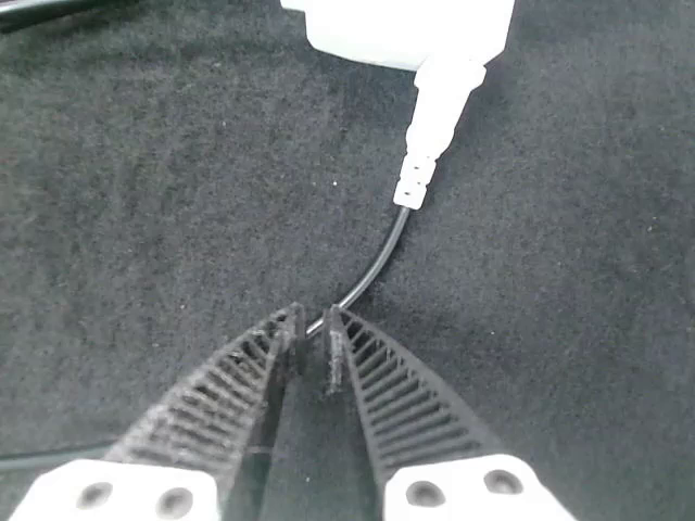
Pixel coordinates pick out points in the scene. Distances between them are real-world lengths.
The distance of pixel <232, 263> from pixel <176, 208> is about 21 mm.
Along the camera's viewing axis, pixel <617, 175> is 142 mm out.
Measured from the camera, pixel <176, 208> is 131 mm away.
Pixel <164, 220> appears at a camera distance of 131 mm.
